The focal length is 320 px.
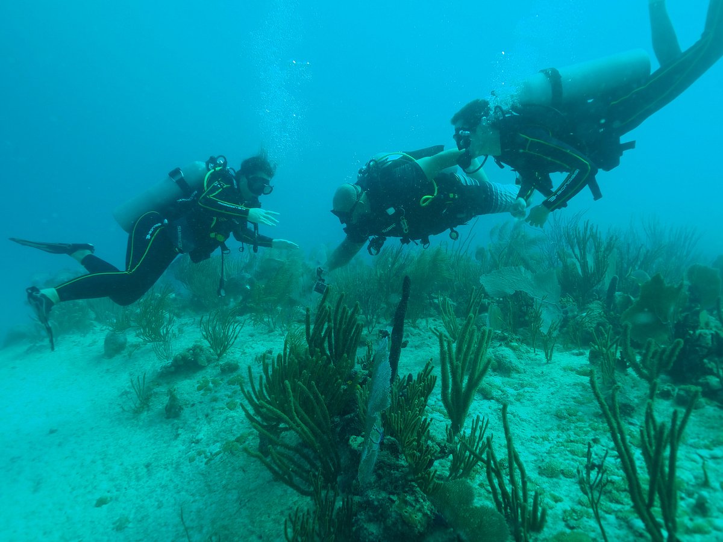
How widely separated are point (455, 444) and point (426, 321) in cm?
285

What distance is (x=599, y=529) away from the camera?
1.63 metres

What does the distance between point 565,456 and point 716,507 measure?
2.21 ft

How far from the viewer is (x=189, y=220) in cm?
520

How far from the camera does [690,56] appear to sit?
4.11 meters

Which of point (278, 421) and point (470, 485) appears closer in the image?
point (470, 485)

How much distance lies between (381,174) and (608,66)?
3102 millimetres

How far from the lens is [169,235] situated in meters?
5.07

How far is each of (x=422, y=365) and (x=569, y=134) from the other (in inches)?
131

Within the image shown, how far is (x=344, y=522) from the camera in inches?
66.9

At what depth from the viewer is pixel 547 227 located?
31922mm

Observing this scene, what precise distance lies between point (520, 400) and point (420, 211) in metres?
2.79

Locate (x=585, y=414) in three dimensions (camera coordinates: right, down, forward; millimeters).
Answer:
(1741, 1117, 2527)

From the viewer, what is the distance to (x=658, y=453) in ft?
4.27

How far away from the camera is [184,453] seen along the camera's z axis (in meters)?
3.00

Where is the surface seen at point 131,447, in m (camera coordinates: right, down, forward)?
(-2.35, 1.80, 3.32)

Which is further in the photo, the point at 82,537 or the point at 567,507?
the point at 82,537

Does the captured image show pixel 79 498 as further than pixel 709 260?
No

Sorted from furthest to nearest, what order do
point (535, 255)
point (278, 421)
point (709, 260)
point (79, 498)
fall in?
point (709, 260), point (535, 255), point (79, 498), point (278, 421)

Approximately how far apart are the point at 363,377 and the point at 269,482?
1.00 meters

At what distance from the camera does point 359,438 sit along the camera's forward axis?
214 centimetres

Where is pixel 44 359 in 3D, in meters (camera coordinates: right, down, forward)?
(-5.83, 1.64, 5.98)

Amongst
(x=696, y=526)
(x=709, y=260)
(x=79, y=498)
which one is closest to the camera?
(x=696, y=526)
